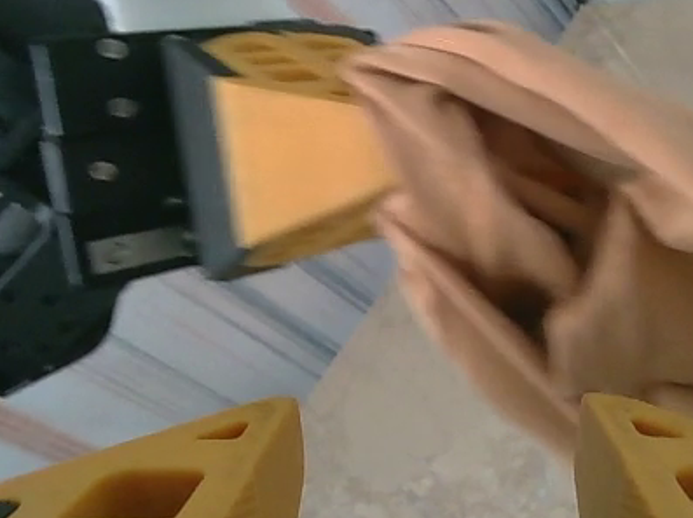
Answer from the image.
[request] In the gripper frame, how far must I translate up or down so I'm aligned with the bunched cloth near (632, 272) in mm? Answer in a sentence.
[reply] The TCP, moving up or down in the tool frame to center on the bunched cloth near (632, 272), needs to go 3mm up.
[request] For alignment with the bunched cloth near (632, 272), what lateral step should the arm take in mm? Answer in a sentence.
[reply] The left-right offset of the bunched cloth near (632, 272) with respect to the end effector is 34mm right.
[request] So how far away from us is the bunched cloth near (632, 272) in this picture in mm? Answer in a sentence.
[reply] From the viewpoint of this photo, the bunched cloth near (632, 272) is 122mm away.
